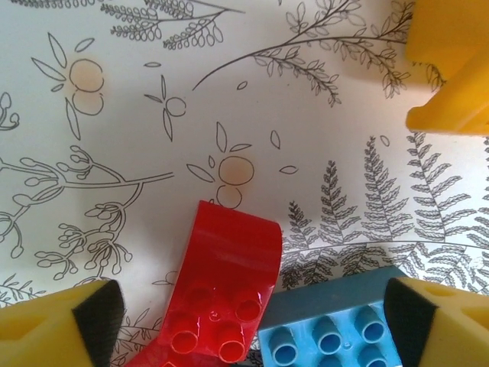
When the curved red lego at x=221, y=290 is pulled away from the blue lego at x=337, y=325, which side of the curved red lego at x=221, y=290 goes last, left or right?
Right
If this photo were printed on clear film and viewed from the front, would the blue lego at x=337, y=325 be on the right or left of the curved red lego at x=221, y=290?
Right
